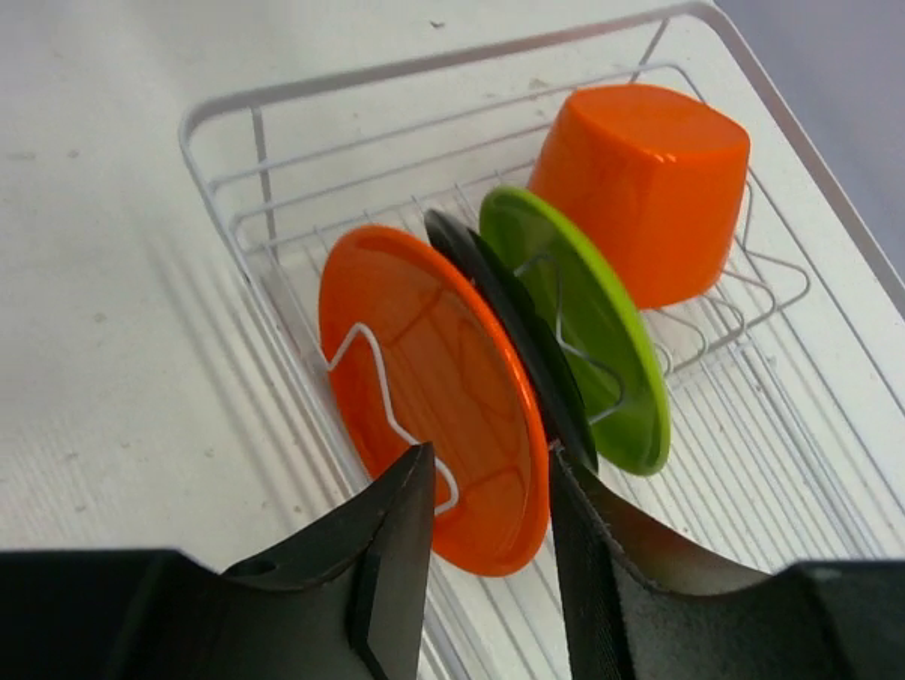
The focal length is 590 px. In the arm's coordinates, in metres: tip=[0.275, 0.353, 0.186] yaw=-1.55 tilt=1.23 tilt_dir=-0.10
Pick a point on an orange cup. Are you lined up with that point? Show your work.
Orange cup: pixel (639, 164)
Going straight down, the gripper lands at: (382, 509)
Offset right in the picture ≈ 0.085 m
Offset up in the picture ≈ 0.140 m
Picture right, in the arm's axes = (cos(yaw), sin(yaw)) = (cos(-1.55), sin(-1.55)) = (0.021, -1.000)
Picture up, in the arm's axes = (-sin(yaw), cos(yaw)) = (1.000, 0.021)
Move = offset right × picture right + offset up × picture up = 0.085 × (0.021, -1.000) + 0.140 × (1.000, 0.021) = (0.142, -0.082) m
Target = tip + move = (0.275, 0.353) + (0.142, -0.082) = (0.417, 0.271) m
Distance to move = √(0.142² + (-0.082)²) = 0.164 m
Lined up (within 0.02 m)? 0.164 ≥ 0.02, so no
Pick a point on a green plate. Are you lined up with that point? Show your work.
Green plate: pixel (522, 229)
Going straight down, the gripper lands at: (382, 509)
Offset right in the picture ≈ 0.039 m
Offset up in the picture ≈ 0.114 m
Picture right, in the arm's axes = (cos(yaw), sin(yaw)) = (cos(-1.55), sin(-1.55)) = (0.021, -1.000)
Picture up, in the arm's axes = (-sin(yaw), cos(yaw)) = (1.000, 0.021)
Move = offset right × picture right + offset up × picture up = 0.039 × (0.021, -1.000) + 0.114 × (1.000, 0.021) = (0.115, -0.037) m
Target = tip + move = (0.275, 0.353) + (0.115, -0.037) = (0.390, 0.316) m
Distance to move = √(0.115² + (-0.037)²) = 0.121 m
Lined up (within 0.02 m)? 0.121 ≥ 0.02, so no
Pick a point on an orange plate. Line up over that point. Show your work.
Orange plate: pixel (462, 394)
Going straight down, the gripper lands at: (382, 509)
Offset right in the picture ≈ 0.009 m
Offset up in the picture ≈ 0.028 m
Picture right, in the arm's axes = (cos(yaw), sin(yaw)) = (cos(-1.55), sin(-1.55)) = (0.021, -1.000)
Picture up, in the arm's axes = (-sin(yaw), cos(yaw)) = (1.000, 0.021)
Move = offset right × picture right + offset up × picture up = 0.009 × (0.021, -1.000) + 0.028 × (1.000, 0.021) = (0.028, -0.008) m
Target = tip + move = (0.275, 0.353) + (0.028, -0.008) = (0.303, 0.345) m
Distance to move = √(0.028² + (-0.008)²) = 0.029 m
Lined up before moving (within 0.02 m)? 0.029 ≥ 0.02, so no
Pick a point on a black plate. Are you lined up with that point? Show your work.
Black plate: pixel (459, 244)
Going straight down, the gripper lands at: (382, 509)
Offset right in the picture ≈ 0.005 m
Offset up in the picture ≈ 0.087 m
Picture right, in the arm's axes = (cos(yaw), sin(yaw)) = (cos(-1.55), sin(-1.55)) = (0.021, -1.000)
Picture up, in the arm's axes = (-sin(yaw), cos(yaw)) = (1.000, 0.021)
Move = offset right × picture right + offset up × picture up = 0.005 × (0.021, -1.000) + 0.087 × (1.000, 0.021) = (0.087, -0.003) m
Target = tip + move = (0.275, 0.353) + (0.087, -0.003) = (0.362, 0.350) m
Distance to move = √(0.087² + (-0.003)²) = 0.087 m
Lined up (within 0.02 m)? 0.087 ≥ 0.02, so no
